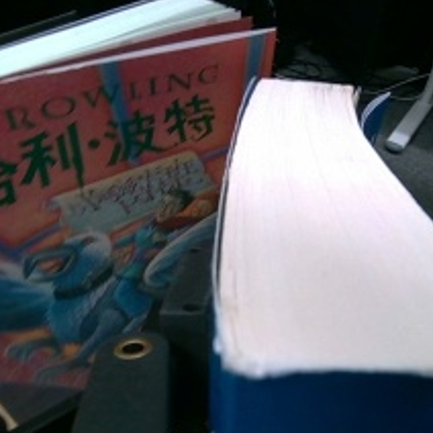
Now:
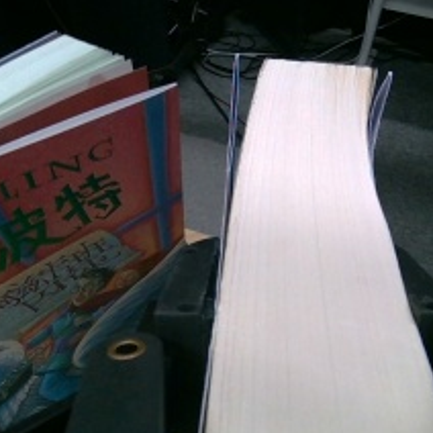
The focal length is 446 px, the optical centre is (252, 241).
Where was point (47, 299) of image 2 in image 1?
[139, 205]
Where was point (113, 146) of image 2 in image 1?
[218, 72]
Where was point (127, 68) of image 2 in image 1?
[236, 16]
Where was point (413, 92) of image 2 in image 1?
out of view
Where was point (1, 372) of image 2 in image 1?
[91, 262]
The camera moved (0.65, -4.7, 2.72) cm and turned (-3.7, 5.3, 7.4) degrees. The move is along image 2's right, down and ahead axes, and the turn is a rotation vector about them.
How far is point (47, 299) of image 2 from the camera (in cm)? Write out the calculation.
In image 1: (139, 205)
Lens distortion: small
With the camera's turn undone = (139, 205) rotated by (3.7, -5.3, -7.4) degrees = (87, 193)
Shift in y = 193 - 299 = -106 px
Pixels from centre = 193 - 241 = -48 px
Depth = (focal length * move down - pixels from centre * move ahead) / shift = (446 * (-4.7) - (-48) * 2.72) / (-106) = (-2096.2 - (-130.56)) / (-106) = -1965.64 / (-106) = 18.5 cm
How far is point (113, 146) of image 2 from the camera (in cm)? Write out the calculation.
In image 1: (218, 72)
Lens distortion: small
With the camera's turn undone = (218, 72) rotated by (3.7, -5.3, -7.4) degrees = (150, 44)
Shift in y = 44 - 146 = -102 px
Pixels from centre = 44 - 241 = -197 px
Depth = (focal length * move down - pixels from centre * move ahead) / shift = (446 * (-4.7) - (-197) * 2.72) / (-102) = (-2096.2 - (-535.84)) / (-102) = -1560.36 / (-102) = 15.3 cm
